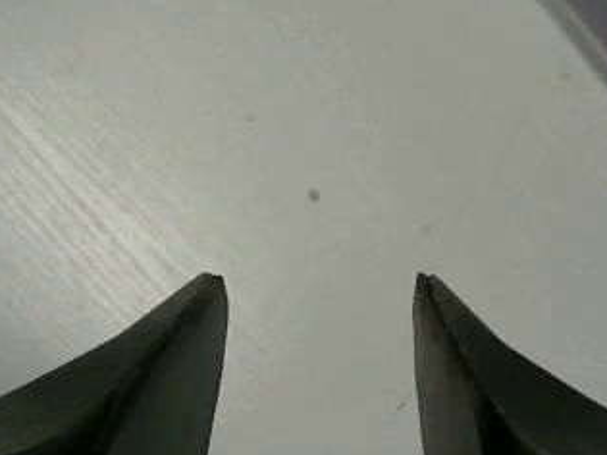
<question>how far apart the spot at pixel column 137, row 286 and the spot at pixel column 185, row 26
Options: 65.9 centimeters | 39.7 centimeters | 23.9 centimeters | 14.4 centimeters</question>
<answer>14.4 centimeters</answer>
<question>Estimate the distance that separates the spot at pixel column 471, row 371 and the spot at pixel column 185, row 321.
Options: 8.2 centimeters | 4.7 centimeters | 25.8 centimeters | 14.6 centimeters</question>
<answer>4.7 centimeters</answer>
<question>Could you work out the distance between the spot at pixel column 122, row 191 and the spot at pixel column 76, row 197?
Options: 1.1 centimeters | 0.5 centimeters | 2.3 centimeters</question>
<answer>2.3 centimeters</answer>
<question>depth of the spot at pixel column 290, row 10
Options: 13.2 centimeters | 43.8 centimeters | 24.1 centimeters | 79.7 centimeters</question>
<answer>43.8 centimeters</answer>
